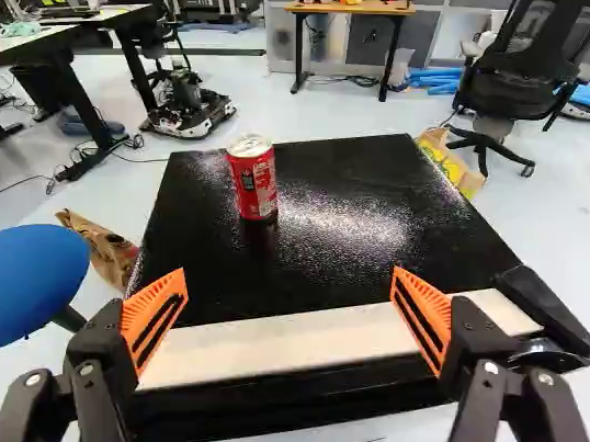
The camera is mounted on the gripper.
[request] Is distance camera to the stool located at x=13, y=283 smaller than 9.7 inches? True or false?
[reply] false
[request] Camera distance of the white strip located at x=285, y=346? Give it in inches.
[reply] 9.9 inches
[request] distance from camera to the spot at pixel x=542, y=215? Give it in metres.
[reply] 1.489 metres
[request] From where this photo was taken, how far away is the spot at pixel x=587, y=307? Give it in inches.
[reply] 44.1 inches
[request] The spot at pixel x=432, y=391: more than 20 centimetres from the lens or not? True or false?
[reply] true
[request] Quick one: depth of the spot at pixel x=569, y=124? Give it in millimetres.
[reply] 2230 millimetres
